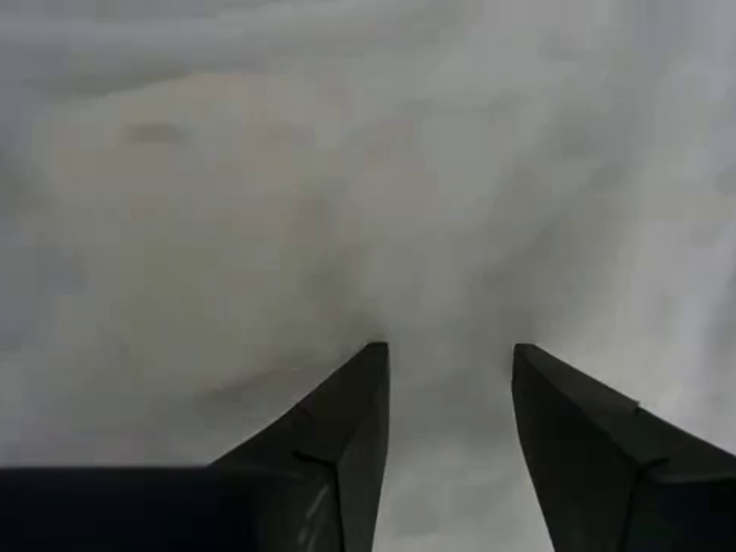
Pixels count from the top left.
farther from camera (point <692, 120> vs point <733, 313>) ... point <733, 313>
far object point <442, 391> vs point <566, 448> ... point <442, 391>
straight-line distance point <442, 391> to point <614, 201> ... 6.2 centimeters
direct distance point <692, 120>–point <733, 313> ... 6.5 centimeters
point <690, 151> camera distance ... 11.6 centimeters
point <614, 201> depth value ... 11.5 centimeters
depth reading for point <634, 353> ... 13.3 centimeters
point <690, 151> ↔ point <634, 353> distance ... 5.6 centimeters
